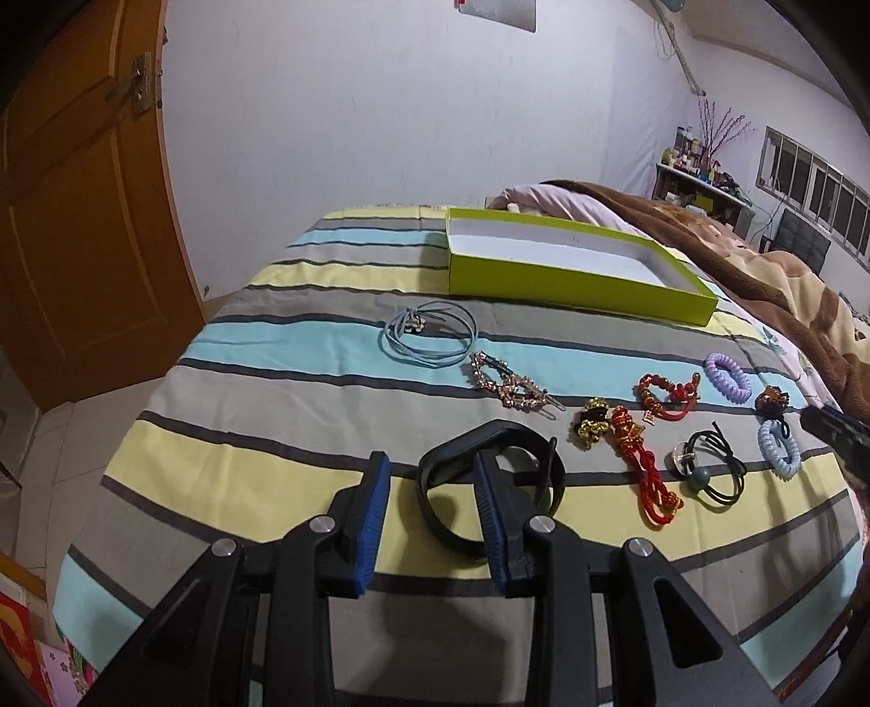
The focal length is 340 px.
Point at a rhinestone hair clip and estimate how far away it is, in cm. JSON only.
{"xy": [506, 386], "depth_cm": 18.3}
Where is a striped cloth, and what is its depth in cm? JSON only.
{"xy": [283, 392], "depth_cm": 17.5}
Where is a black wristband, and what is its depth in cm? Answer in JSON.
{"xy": [460, 446], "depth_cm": 13.9}
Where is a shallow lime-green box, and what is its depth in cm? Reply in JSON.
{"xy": [571, 278], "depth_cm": 23.7}
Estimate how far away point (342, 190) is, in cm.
107.9
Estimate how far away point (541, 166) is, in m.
1.33
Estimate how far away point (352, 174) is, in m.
1.05
